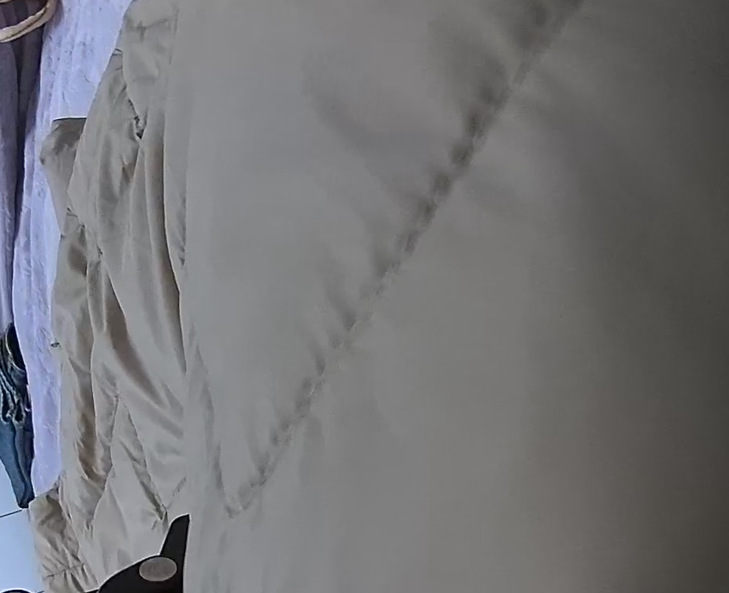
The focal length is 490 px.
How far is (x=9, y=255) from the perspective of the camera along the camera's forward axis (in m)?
0.62

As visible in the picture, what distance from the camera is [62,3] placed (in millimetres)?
434

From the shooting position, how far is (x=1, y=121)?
488mm

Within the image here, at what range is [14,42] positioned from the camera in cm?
45.3

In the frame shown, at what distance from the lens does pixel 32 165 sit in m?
0.53

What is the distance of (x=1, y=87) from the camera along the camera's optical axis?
460 millimetres

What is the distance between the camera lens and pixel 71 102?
386 millimetres

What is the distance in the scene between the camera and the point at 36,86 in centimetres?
50.7

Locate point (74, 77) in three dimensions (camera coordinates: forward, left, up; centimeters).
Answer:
(37.9, 26.9, 22.6)
